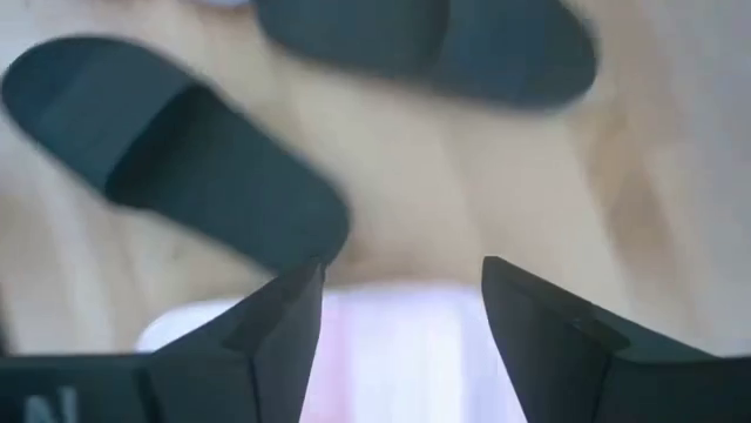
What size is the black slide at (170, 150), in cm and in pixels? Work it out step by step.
Real size ≈ 24.5 cm
Endpoints: (24, 53), (332, 259)
Size in pixels = sqrt((332 - 24)^2 + (259 - 53)^2) = 371 px
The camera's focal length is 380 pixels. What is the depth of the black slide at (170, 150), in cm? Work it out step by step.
Depth = focal length * real size / size in pixels = 380 * 24.5 / 371 = 25.1 cm
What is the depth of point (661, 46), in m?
0.272
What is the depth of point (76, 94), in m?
0.244
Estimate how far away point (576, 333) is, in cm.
6.6
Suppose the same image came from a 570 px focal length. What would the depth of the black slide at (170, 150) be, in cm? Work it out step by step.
Depth = focal length * real size / size in pixels = 570 * 24.5 / 371 = 37.6 cm
